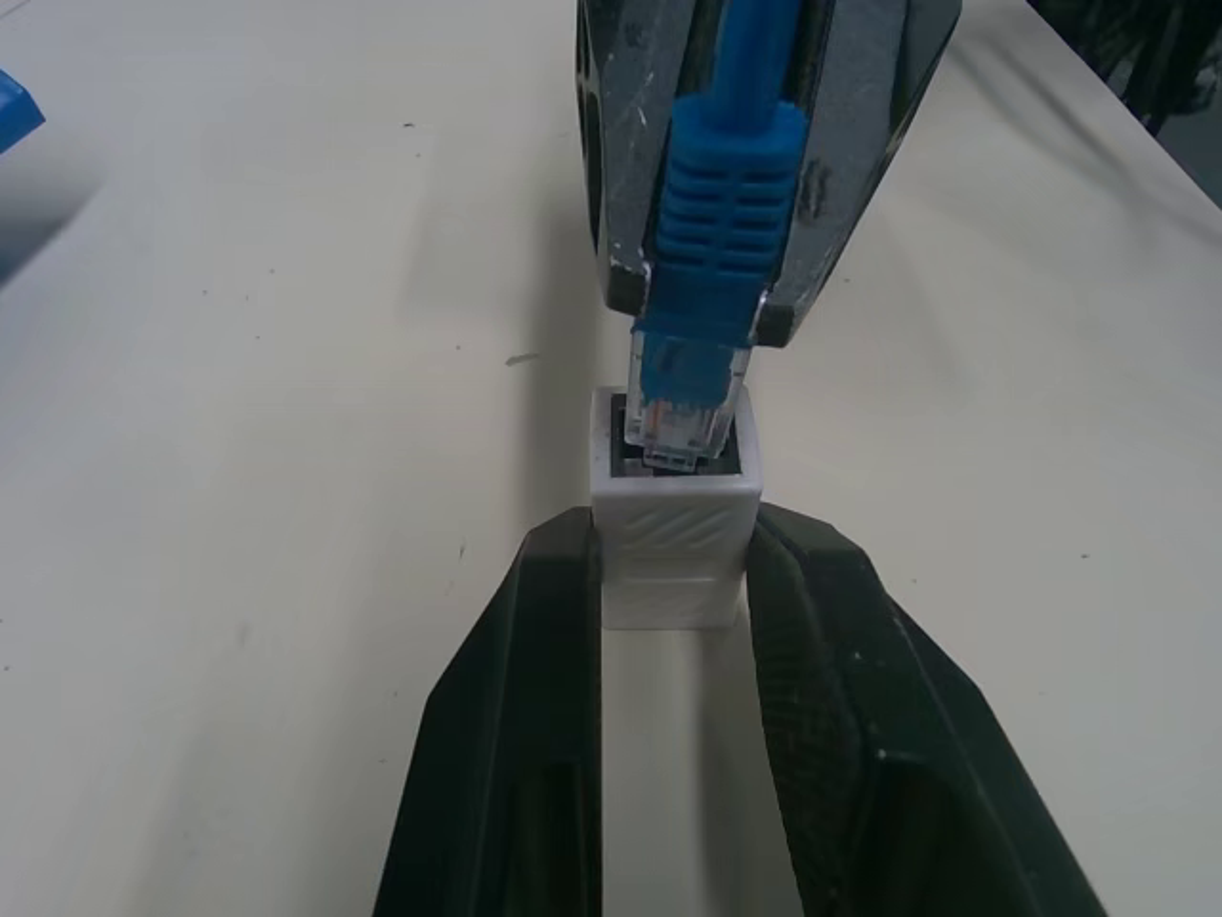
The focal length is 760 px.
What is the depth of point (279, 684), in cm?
10.8
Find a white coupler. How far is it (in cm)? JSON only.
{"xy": [674, 528], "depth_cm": 9.0}
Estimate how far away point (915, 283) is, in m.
0.162
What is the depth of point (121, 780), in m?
0.100
